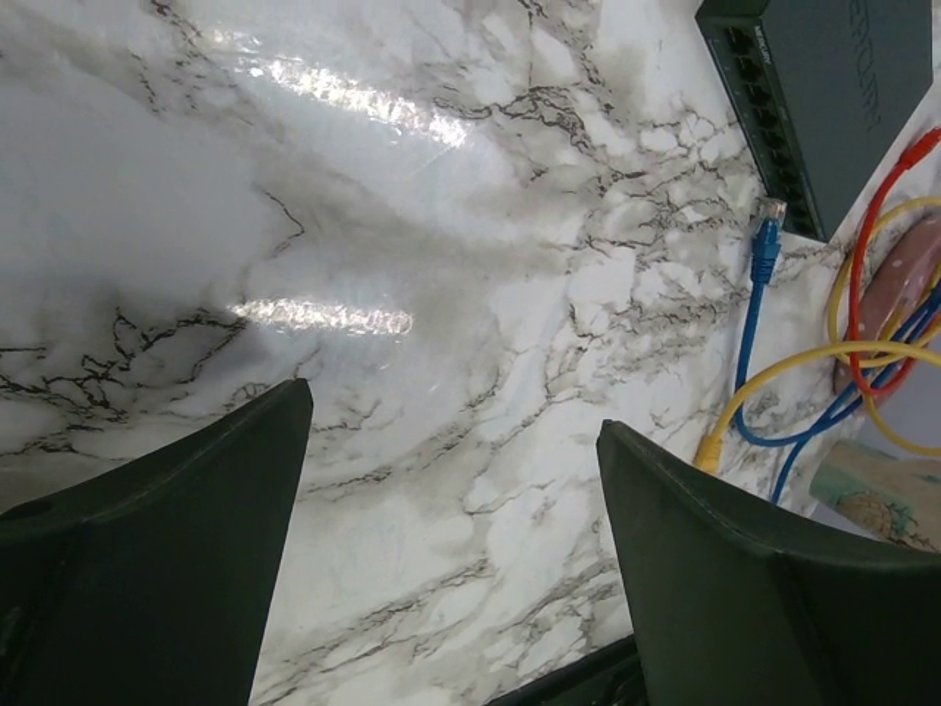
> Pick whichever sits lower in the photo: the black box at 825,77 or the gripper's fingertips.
the gripper's fingertips
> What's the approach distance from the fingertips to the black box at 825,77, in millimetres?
154
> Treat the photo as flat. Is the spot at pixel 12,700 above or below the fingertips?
below
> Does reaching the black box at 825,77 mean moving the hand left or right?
right
